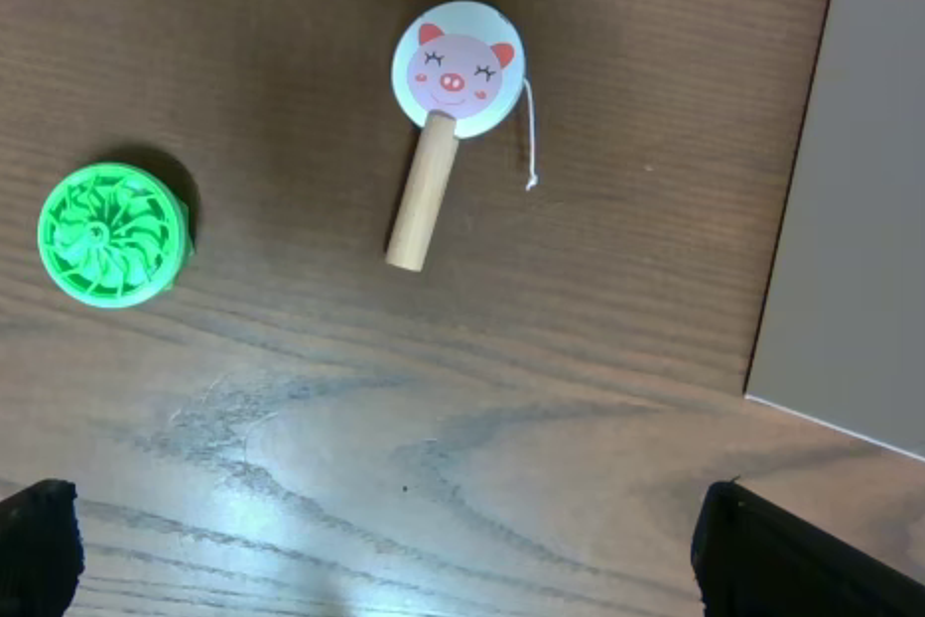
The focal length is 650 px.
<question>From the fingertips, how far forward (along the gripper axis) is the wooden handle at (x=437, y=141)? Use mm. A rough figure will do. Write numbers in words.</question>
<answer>one hundred sixty-eight millimetres</answer>
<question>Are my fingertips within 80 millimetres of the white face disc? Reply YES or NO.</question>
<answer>NO</answer>
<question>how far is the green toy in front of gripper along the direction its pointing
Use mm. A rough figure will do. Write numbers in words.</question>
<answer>one hundred forty-one millimetres</answer>
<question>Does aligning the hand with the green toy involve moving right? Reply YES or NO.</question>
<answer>NO</answer>
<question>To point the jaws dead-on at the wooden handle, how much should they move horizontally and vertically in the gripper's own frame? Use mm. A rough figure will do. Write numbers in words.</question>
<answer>right twenty-two millimetres, up sixteen millimetres</answer>
